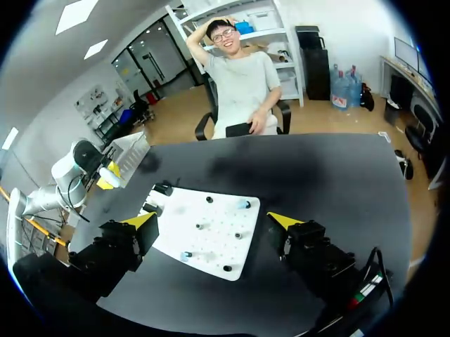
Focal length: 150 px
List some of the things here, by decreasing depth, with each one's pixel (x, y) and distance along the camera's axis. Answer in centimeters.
black office chair: [139, 108]; 319.6 cm
white plastic basket: [287, 79]; 154.0 cm
white metal shelf: [289, 64]; 127.9 cm
black office chair: [211, 93]; 99.7 cm
white plastic basket: [131, 149]; 50.0 cm
white pegboard: [210, 233]; 25.5 cm

